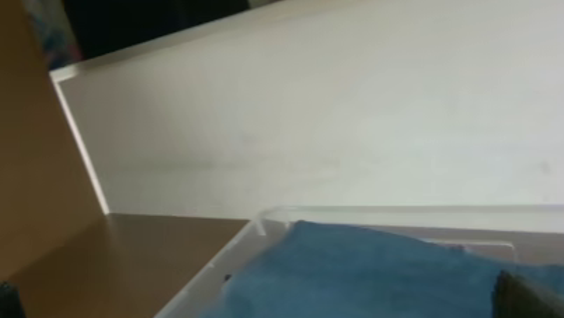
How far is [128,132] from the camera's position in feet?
3.320

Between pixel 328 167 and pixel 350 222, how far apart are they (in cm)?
27.0

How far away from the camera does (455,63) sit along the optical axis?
2.032ft

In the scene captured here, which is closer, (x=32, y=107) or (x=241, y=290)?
(x=241, y=290)

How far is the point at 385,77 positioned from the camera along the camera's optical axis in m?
0.674

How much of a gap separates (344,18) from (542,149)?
0.313 metres

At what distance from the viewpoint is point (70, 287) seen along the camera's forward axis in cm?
81.6

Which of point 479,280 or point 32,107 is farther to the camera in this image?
point 32,107

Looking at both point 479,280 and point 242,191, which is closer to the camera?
point 479,280

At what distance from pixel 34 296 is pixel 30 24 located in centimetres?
62.0

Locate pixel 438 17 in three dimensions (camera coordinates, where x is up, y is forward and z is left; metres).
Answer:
(0.185, 0.605, -0.204)

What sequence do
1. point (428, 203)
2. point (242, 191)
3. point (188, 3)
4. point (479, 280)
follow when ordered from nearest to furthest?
point (479, 280)
point (428, 203)
point (242, 191)
point (188, 3)

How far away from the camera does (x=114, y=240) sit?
0.979 m

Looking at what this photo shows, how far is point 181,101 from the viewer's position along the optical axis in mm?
893

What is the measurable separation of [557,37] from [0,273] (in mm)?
1091

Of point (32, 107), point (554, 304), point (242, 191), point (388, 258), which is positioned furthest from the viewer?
point (32, 107)

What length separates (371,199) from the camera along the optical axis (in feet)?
2.536

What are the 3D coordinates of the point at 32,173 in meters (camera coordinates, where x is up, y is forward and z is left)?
(-0.034, 1.013, 0.583)

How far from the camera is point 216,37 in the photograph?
2.592 ft

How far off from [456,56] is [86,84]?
2.619 feet

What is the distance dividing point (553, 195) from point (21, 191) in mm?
1016

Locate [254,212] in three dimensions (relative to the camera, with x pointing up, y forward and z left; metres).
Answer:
(-0.107, 0.921, 0.058)

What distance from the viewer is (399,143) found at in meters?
0.707
